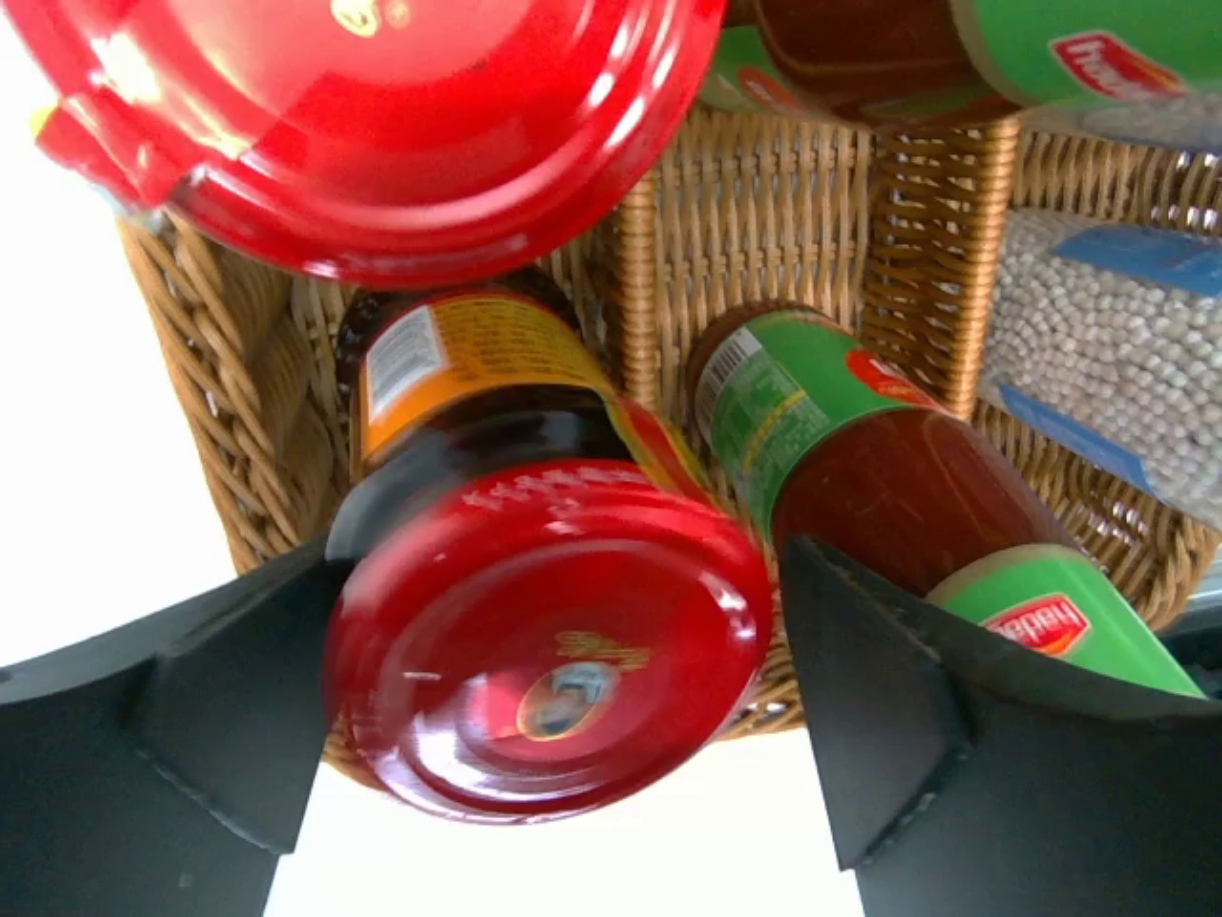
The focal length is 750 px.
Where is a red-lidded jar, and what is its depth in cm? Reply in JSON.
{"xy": [554, 621], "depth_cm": 10.0}
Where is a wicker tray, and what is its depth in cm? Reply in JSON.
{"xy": [875, 230], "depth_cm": 22.6}
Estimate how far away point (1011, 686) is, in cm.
7.3
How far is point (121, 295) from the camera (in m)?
0.20
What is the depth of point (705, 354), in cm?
22.7
